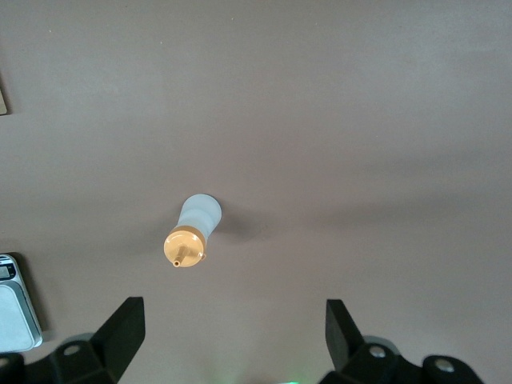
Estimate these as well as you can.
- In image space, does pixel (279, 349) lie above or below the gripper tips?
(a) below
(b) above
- a
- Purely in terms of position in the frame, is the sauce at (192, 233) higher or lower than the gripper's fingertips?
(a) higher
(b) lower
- a
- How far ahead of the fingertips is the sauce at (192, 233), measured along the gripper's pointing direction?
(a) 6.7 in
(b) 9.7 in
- b
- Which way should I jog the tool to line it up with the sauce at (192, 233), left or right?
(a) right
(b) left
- b
